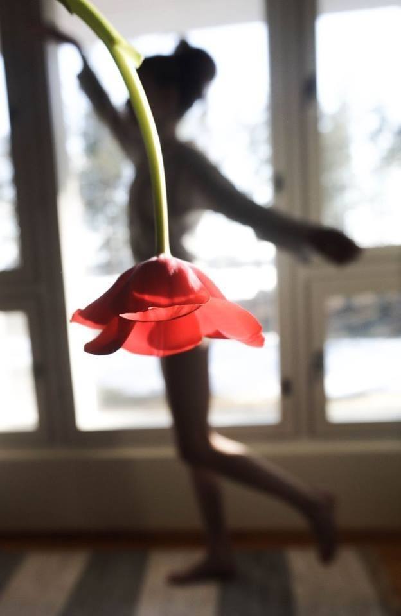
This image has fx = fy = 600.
Measure longest side of the red tulip flower at (164, 310).
a. 90mm
b. 19mm
c. 42mm
d. 195mm
Answer:
a
Could you estimate how far the red tulip flower at (164, 310) is from the camera?
a. 176mm
b. 105mm
c. 494mm
d. 295mm
Answer:
d
